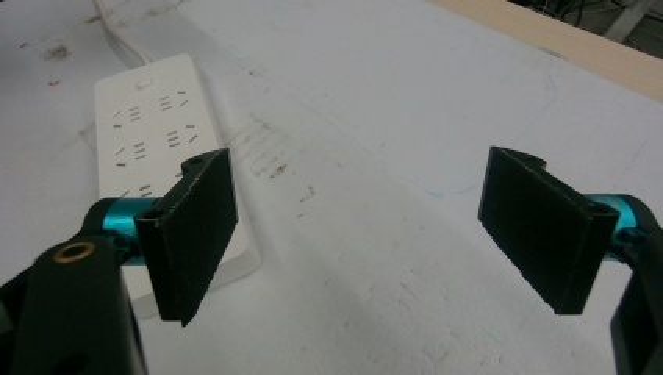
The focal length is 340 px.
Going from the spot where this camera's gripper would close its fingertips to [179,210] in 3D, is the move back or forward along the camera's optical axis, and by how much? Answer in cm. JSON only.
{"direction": "back", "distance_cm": 3.6}

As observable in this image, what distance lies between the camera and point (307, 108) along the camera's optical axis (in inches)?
11.82

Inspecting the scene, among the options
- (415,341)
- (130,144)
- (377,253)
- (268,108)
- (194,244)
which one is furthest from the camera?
(268,108)

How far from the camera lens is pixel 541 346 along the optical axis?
0.187 meters

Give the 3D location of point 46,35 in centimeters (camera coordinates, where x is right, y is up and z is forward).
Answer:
(-33.7, 18.0, 39.9)

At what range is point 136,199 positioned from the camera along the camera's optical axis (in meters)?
0.085

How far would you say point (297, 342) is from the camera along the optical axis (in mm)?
197

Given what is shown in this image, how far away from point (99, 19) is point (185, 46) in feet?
0.463

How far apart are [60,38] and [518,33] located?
1.676ft

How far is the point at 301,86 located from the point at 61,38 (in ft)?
1.008

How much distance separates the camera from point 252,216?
0.245m

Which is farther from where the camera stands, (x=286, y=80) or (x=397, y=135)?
(x=286, y=80)

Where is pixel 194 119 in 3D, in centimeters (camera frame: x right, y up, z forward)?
(-10.5, 5.2, 26.2)

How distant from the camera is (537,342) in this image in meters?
0.188

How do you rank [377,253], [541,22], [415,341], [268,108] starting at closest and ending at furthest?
[415,341]
[377,253]
[268,108]
[541,22]

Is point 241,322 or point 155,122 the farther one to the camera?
point 155,122

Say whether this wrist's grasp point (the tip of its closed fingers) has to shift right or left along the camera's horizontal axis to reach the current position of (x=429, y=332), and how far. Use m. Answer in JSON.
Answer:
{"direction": "right", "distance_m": 0.048}

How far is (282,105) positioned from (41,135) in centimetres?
22.3

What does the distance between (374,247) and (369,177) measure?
5.7 centimetres

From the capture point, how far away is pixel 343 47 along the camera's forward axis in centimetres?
34.5

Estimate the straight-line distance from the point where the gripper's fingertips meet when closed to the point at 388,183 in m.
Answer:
0.144

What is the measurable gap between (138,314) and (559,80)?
0.371m

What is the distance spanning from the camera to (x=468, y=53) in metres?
0.325

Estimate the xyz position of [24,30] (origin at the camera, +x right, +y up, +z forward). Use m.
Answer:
(-0.370, 0.189, 0.409)

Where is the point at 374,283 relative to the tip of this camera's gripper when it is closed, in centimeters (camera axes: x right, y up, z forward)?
(1.8, -5.4, 10.0)

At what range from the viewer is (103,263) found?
0.063 metres

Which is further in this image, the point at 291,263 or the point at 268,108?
the point at 268,108
